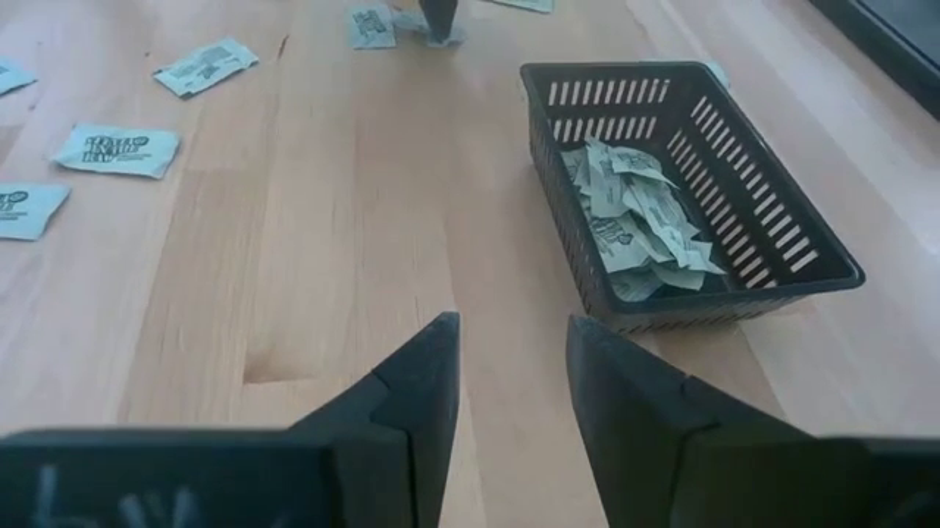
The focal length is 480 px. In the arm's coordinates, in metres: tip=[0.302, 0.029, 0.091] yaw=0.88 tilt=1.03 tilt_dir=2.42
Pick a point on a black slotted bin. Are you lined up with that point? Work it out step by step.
Black slotted bin: pixel (654, 107)
Where the gripper would land if it went straight down: (481, 467)
Gap right in the image ≈ 0.104 m
Gap up in the image ≈ 0.200 m
Image right, in the arm's axes = (cos(yaw), sin(yaw)) = (cos(0.88), sin(0.88)) = (0.637, 0.771)
Image up, in the arm's axes = (-sin(yaw), cos(yaw)) = (-0.771, 0.637)
Move = gap right × image right + gap up × image up = 0.104 × (0.637, 0.771) + 0.200 × (-0.771, 0.637) = (-0.088, 0.208) m
New position = tip + move = (0.302, 0.029) + (-0.088, 0.208) = (0.214, 0.237) m
Length of the move = √((-0.088)² + 0.208²) = 0.226 m
Lined up (within 0.02 m)? 0.226 ≥ 0.02, so no
